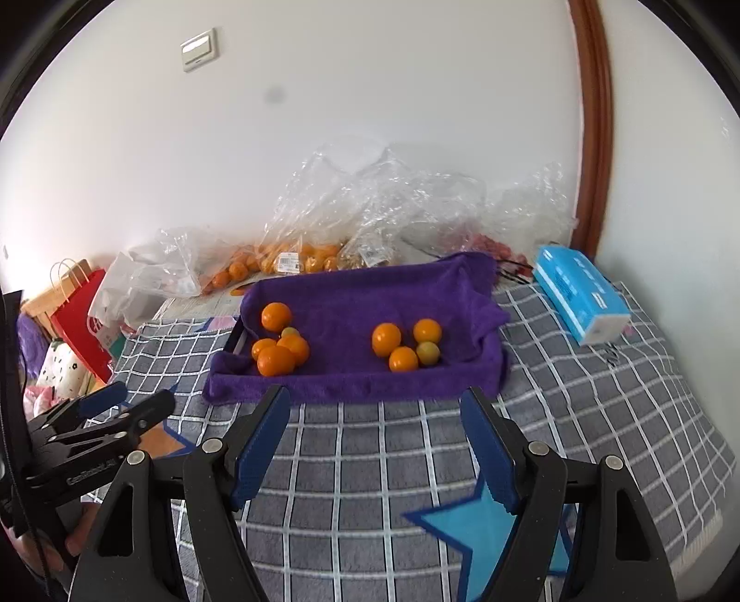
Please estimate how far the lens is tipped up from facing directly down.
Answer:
Roughly 56°
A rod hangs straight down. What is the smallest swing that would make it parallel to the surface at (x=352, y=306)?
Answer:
Roughly 89°
